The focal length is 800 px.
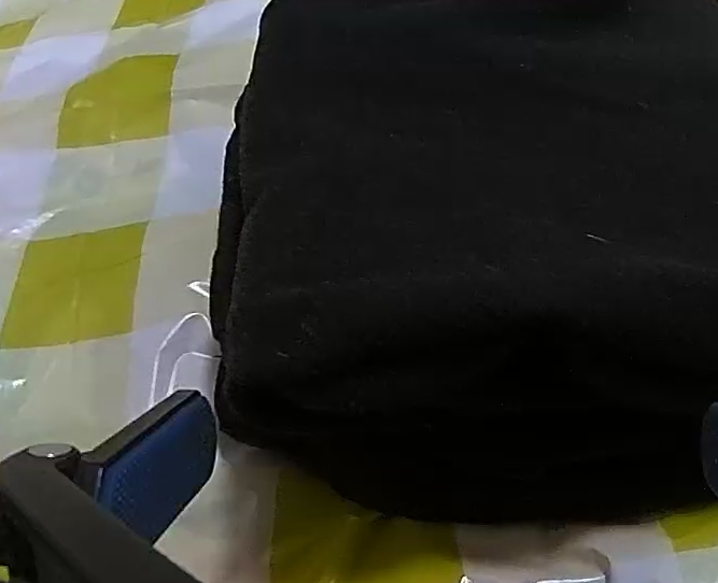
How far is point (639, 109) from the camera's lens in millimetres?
256

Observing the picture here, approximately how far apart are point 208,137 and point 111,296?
9.2cm

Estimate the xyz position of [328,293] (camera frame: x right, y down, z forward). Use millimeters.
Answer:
(-7, 0, 179)

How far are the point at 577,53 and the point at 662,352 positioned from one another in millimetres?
146

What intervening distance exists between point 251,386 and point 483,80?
143 mm

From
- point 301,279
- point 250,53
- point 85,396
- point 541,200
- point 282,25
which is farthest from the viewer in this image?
point 250,53

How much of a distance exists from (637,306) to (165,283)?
174 millimetres

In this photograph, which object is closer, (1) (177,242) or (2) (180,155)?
(1) (177,242)

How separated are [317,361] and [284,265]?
0.03 m

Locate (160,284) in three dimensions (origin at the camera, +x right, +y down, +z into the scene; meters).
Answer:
(-0.072, -0.002, 0.285)

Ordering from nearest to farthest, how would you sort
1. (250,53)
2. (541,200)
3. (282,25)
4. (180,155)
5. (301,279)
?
(301,279), (541,200), (282,25), (180,155), (250,53)

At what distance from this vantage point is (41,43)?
1.414 feet

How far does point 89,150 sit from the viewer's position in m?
0.34

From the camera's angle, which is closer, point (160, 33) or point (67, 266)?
point (67, 266)

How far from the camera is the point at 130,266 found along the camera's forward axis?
0.29 meters

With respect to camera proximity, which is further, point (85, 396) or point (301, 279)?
point (85, 396)

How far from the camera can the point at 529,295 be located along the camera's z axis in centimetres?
17.2

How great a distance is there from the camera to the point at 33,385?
10.17 inches

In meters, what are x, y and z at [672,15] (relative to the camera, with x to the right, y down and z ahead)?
(0.133, -0.117, 0.308)

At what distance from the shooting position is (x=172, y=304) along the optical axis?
27.8 cm

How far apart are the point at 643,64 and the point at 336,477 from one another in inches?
7.24

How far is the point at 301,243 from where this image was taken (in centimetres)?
20.2

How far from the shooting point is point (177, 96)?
1.193 feet
